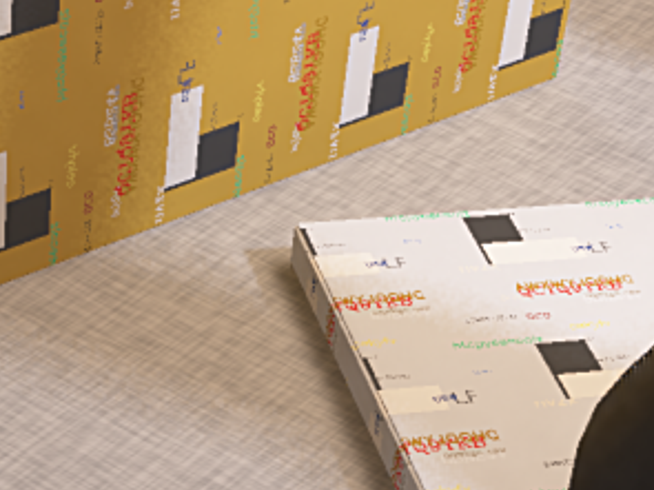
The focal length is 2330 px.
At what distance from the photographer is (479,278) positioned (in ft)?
2.153

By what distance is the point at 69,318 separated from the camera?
642mm

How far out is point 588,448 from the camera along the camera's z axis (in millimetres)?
237

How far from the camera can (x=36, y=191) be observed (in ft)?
2.104

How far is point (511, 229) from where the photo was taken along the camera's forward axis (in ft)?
2.226
